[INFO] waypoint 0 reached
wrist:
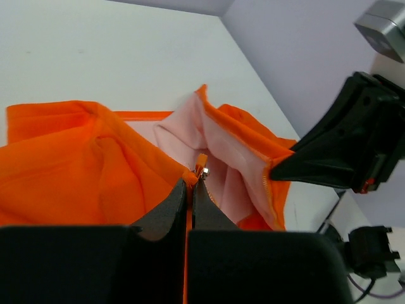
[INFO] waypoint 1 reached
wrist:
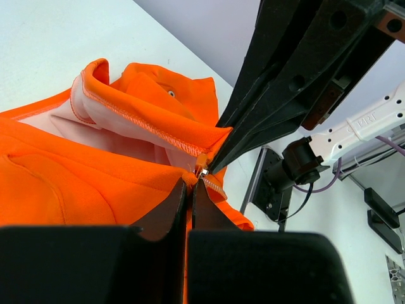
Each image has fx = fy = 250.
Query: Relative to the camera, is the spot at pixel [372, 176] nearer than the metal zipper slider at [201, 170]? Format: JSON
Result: {"estimate": false}
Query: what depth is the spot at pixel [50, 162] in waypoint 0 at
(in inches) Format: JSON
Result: {"estimate_in": 11.9}
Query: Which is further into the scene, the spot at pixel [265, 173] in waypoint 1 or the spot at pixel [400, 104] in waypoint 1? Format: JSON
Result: {"estimate": "spot at pixel [265, 173] in waypoint 1"}
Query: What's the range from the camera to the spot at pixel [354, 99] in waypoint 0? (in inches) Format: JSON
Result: {"estimate_in": 8.3}
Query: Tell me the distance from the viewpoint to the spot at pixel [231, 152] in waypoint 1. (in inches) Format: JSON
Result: {"estimate_in": 6.4}
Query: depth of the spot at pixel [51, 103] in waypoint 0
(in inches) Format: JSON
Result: {"estimate_in": 13.7}
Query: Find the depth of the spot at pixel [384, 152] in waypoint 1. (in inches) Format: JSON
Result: {"estimate_in": 30.1}
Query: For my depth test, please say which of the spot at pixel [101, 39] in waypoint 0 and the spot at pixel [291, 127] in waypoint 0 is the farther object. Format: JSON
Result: {"estimate": "spot at pixel [291, 127] in waypoint 0"}
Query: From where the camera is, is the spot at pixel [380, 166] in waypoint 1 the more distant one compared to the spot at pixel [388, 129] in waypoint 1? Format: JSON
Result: {"estimate": true}
